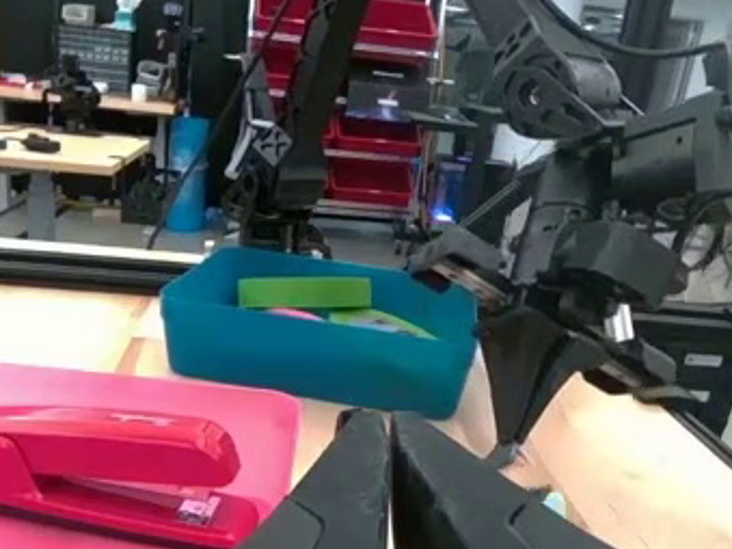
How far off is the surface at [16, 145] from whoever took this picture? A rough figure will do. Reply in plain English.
Looking through the camera, the surface at [16, 145] is about 203 cm away.
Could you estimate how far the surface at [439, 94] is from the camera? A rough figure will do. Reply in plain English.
The distance from the camera to the surface at [439, 94] is 413 cm.
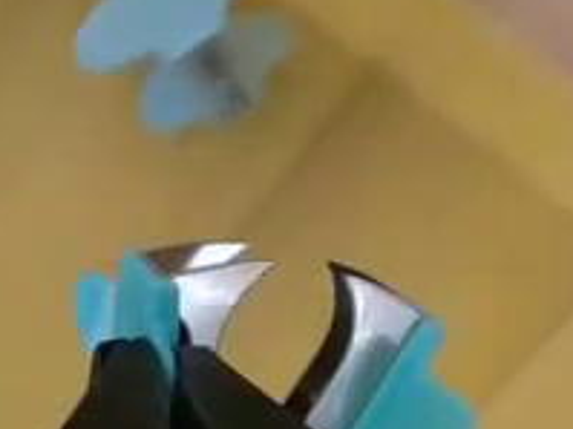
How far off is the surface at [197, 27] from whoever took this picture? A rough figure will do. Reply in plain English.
Looking through the camera, the surface at [197, 27] is about 16 cm away.
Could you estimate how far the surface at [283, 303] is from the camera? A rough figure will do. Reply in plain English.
The distance from the camera to the surface at [283, 303] is 21 cm.
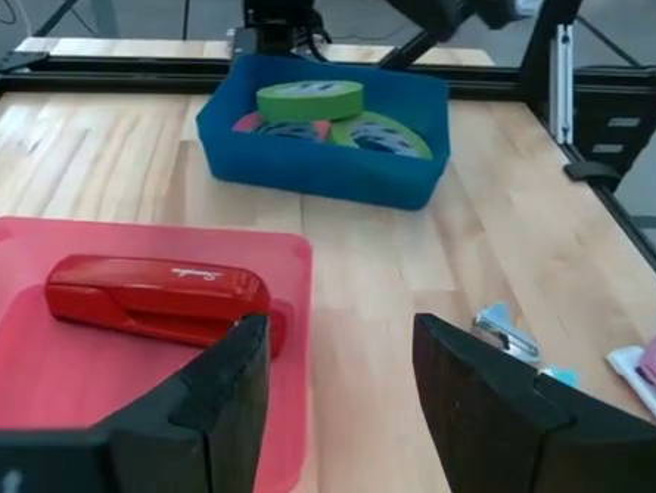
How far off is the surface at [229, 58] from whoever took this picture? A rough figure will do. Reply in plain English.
Looking through the camera, the surface at [229, 58] is about 71 cm away.
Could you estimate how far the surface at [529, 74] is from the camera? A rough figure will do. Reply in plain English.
The distance from the camera to the surface at [529, 74] is 68 cm.
